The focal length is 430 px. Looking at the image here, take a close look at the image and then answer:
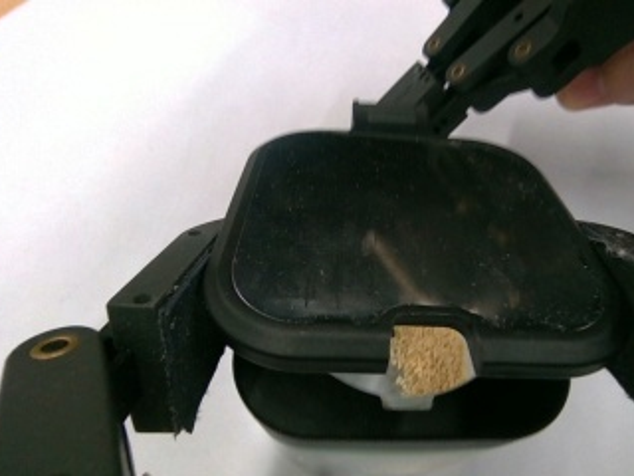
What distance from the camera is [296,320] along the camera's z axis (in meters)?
0.072

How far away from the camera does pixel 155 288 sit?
0.075 m

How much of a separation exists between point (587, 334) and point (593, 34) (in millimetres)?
93

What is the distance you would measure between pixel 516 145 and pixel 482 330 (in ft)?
0.662

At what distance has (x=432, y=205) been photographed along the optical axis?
9.0 cm

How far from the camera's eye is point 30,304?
0.188 meters

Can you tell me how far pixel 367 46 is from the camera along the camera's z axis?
27.9 centimetres

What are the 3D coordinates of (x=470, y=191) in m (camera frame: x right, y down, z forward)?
(0.034, -0.010, 0.093)

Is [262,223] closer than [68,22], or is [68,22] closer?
[262,223]

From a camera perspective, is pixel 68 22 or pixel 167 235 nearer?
pixel 167 235

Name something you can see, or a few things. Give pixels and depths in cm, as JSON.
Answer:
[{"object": "black square lid", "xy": [405, 238], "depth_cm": 8.4}]

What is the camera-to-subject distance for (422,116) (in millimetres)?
148

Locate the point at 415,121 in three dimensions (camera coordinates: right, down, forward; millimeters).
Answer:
(34, -40, 146)

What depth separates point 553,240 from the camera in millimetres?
81

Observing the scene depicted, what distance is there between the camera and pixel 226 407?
166 mm

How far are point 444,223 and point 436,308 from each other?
0.87 inches

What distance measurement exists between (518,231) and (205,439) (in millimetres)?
134
